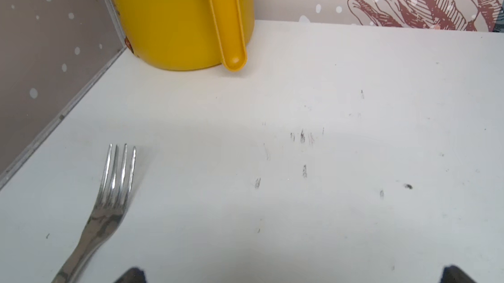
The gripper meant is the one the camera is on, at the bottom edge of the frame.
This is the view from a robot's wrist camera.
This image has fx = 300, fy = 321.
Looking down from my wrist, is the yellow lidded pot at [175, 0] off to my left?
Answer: Yes
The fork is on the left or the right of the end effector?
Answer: left
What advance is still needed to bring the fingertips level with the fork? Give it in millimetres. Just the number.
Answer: 113
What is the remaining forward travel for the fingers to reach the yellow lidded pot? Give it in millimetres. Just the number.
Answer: 233
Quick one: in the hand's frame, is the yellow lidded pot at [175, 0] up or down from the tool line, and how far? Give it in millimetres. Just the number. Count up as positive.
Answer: 45
